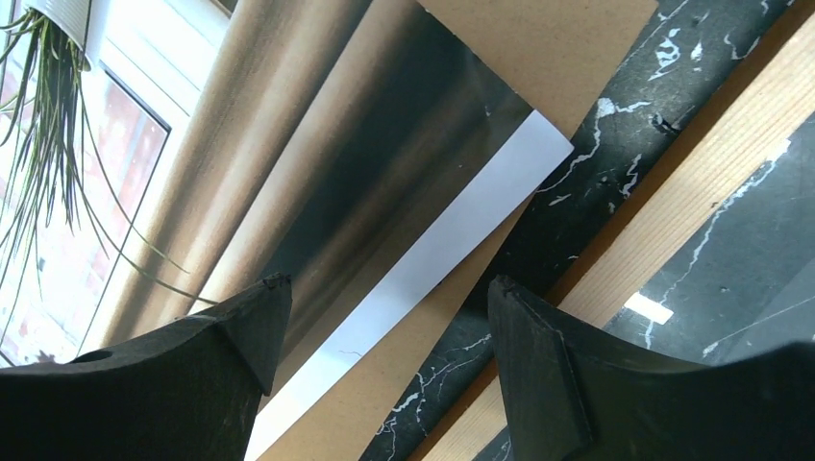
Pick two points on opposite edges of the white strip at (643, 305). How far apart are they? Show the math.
Physical size ≈ 1.4 cm
Opposite edges: (629, 299), (668, 318)
Size in pixels = sqrt((668 - 629)^2 + (318 - 299)^2) = 43 px
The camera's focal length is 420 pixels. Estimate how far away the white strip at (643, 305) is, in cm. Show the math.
Distance = focal length * physical size / size in pixels = 420 * 1.4 / 43 = 13.7 cm
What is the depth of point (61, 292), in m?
0.26
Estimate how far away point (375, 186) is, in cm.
15.8
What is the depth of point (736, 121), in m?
0.11
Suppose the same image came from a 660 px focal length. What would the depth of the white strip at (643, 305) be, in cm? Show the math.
Distance = focal length * physical size / size in pixels = 660 * 1.4 / 43 = 21.5 cm
